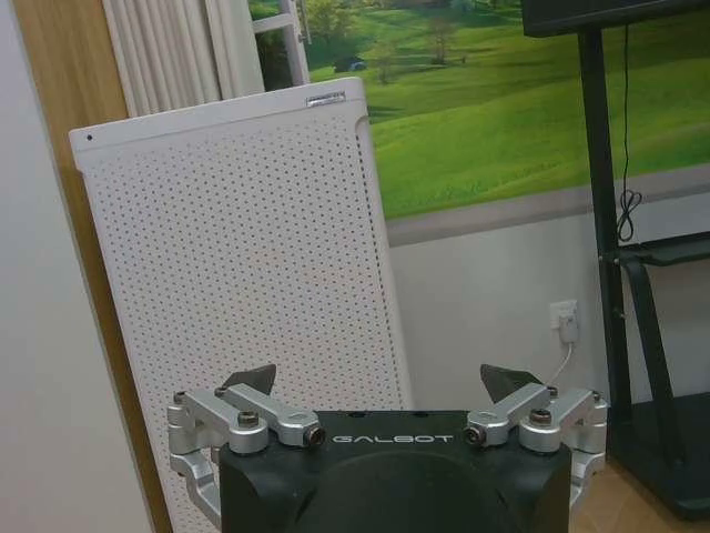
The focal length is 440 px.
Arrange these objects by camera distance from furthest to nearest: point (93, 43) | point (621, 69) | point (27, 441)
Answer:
point (621, 69)
point (93, 43)
point (27, 441)

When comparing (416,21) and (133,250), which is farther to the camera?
(416,21)

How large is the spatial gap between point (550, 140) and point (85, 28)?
125.2 centimetres

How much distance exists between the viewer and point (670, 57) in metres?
1.23

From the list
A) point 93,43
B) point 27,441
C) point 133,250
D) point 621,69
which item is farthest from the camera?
point 621,69

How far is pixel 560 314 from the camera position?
1348mm

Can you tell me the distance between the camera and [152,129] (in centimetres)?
80.0

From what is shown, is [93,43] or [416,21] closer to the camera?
[93,43]

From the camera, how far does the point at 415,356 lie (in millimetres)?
1388

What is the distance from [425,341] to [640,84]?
0.98 metres

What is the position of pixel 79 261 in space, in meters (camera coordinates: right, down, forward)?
(-0.557, -0.023, 0.873)

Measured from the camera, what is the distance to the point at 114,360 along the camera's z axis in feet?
3.03

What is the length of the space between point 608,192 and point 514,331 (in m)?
0.49

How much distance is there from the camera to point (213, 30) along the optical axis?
1.13 m

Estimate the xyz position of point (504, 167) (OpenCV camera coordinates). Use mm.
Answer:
(440, -315, 1295)

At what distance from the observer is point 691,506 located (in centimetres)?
93.9

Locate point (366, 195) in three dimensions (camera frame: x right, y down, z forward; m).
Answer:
(0.019, -0.143, 0.814)

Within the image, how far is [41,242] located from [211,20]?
2.279ft

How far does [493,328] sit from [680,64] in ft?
3.02

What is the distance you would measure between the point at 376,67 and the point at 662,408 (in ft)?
3.86

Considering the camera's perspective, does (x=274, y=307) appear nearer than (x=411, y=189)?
Yes

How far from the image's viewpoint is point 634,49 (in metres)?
1.23

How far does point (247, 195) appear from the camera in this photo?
32.17 inches
